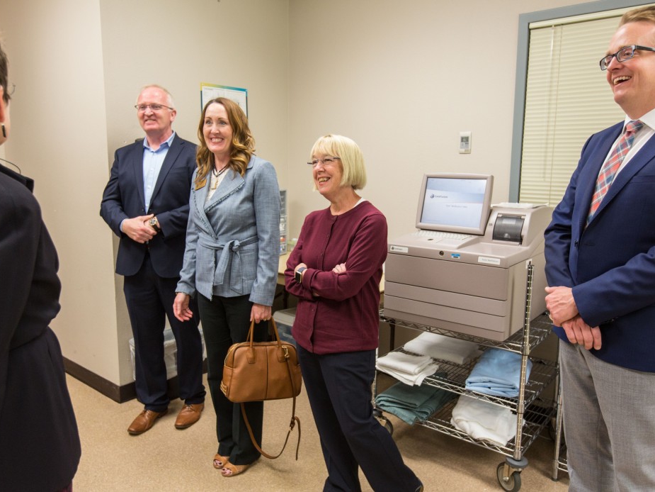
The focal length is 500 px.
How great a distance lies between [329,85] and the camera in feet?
11.4

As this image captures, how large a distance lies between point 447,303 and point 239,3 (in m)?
2.45

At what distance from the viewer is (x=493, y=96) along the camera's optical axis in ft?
8.95

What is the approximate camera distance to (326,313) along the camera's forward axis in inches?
69.4

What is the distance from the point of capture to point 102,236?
2.79 meters

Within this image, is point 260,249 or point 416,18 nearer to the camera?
point 260,249

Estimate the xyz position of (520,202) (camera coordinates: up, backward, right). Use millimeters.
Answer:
(233, -2712, 1030)

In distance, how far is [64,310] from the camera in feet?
10.5

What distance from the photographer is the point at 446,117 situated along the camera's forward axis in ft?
9.53

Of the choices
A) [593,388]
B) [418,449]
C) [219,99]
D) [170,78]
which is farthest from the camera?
[170,78]

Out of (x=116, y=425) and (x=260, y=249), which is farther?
(x=116, y=425)

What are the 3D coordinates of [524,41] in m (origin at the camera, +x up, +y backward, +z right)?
(1.04, -2.57, 1.00)

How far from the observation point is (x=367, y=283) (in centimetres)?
179

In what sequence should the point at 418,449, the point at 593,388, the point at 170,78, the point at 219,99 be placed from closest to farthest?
the point at 593,388 < the point at 219,99 < the point at 418,449 < the point at 170,78

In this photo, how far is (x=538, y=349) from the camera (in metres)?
2.76

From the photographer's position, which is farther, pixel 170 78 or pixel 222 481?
pixel 170 78

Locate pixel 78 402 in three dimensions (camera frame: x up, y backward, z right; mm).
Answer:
(-899, -2869, -1436)

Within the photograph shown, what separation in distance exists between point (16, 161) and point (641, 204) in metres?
3.48

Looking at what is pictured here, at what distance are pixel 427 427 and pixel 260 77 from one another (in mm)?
2516

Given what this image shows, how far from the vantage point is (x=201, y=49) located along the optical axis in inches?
122

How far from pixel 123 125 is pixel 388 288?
1687 millimetres

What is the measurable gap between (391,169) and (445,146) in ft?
1.27

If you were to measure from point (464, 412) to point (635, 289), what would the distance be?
1181mm
